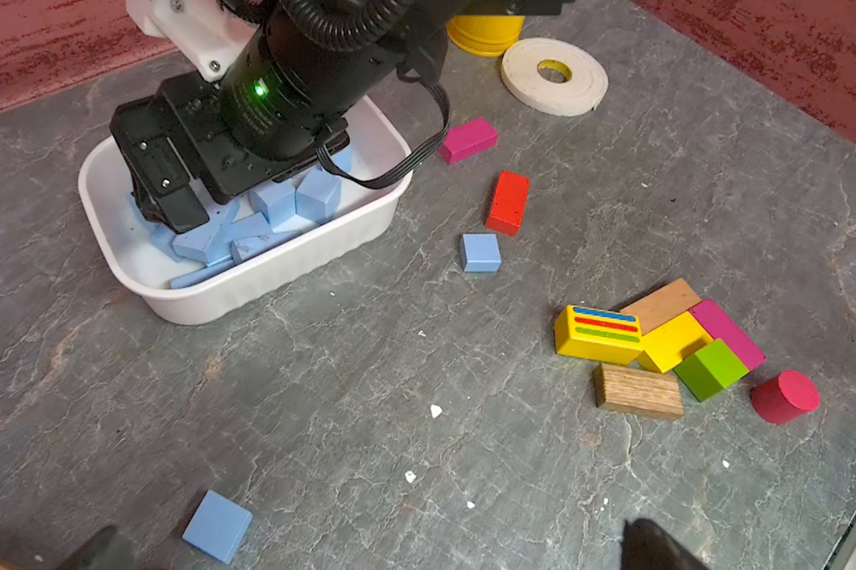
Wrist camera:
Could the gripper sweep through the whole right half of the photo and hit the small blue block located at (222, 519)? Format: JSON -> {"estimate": "no"}
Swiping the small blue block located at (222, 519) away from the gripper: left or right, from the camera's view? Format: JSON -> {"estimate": "left"}
